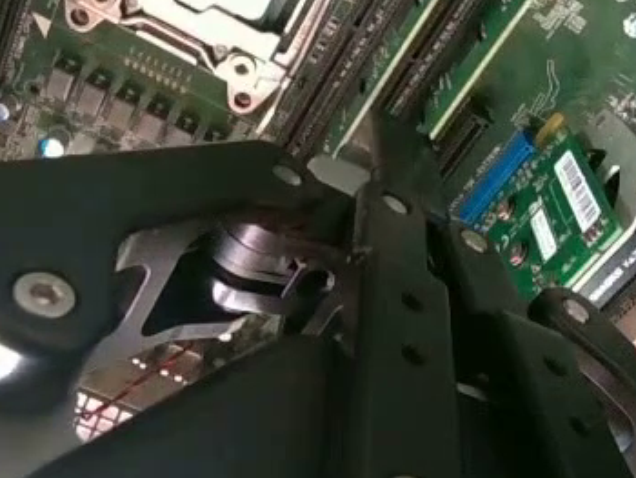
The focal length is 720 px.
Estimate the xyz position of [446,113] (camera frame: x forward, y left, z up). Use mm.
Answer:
(196, -35, 35)

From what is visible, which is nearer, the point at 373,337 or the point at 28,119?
the point at 373,337

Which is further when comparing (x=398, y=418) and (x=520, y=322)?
(x=520, y=322)

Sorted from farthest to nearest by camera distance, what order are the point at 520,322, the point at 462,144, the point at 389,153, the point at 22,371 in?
the point at 462,144, the point at 389,153, the point at 520,322, the point at 22,371

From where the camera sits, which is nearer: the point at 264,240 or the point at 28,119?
the point at 264,240

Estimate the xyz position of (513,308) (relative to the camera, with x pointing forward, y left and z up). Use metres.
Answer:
(0.117, -0.032, -0.011)

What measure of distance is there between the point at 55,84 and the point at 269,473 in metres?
0.188

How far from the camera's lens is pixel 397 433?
7.3 centimetres

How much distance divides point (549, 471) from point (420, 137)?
3.79 inches

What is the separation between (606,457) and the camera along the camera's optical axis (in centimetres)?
8.4

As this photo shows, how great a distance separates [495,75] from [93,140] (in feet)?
0.444

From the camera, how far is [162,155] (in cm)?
10.7

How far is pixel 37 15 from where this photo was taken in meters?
0.221

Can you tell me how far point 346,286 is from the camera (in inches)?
4.19

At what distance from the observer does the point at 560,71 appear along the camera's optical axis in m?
0.220

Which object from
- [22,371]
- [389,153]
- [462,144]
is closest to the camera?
[22,371]

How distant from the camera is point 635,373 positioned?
0.112 m

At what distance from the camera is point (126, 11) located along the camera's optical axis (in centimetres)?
21.6

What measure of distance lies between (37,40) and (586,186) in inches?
6.75

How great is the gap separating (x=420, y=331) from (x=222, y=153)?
0.150 feet

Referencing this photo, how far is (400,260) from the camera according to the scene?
0.108 meters

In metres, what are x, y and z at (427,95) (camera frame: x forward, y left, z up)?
(0.219, -0.034, 0.044)

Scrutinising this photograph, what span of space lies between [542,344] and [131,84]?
0.569 ft
